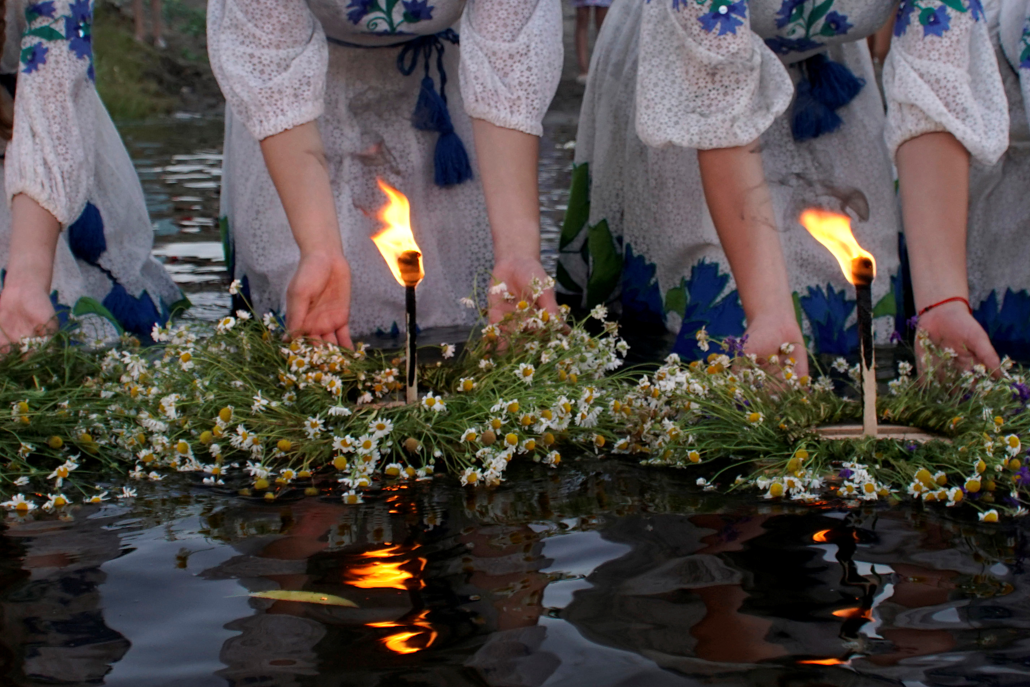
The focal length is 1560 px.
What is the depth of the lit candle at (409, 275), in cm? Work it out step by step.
Edges: (379, 178), (414, 402)
Real span ≈ 38.7 cm
Span in pixels = √((414 - 379)² + (402 - 178)²) = 227 px
Distance = focal length × real span / span in pixels = 1560 × 38.7 / 227 = 266.0 cm
